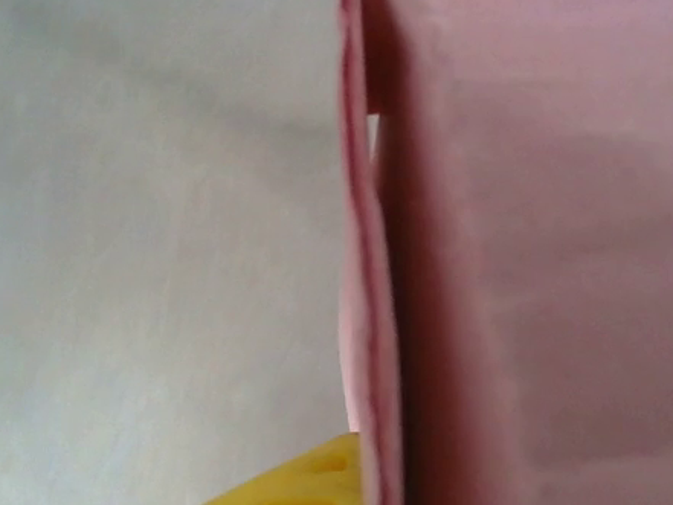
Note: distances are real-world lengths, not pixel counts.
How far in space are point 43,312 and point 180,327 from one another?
0.116ft

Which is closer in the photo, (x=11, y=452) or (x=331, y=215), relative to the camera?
(x=11, y=452)

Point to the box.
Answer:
(620, 255)

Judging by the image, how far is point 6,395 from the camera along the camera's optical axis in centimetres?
15.4

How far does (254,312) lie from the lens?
18.5cm

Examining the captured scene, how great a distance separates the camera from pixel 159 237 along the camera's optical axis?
0.551ft

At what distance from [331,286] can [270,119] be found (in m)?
0.057

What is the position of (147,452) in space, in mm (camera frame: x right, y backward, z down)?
(-53, -174, 56)

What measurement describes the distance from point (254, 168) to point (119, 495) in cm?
9.9

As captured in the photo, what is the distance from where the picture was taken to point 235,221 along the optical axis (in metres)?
0.179

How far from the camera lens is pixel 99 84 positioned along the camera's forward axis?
0.509 feet

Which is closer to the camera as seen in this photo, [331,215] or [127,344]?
[127,344]

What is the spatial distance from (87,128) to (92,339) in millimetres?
55

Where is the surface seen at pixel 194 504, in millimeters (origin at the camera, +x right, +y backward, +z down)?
(-42, -183, 75)

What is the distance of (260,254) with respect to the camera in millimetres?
184

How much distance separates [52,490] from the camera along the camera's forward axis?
16.2 centimetres

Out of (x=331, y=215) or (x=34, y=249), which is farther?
(x=331, y=215)

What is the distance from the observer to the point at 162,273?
170 millimetres
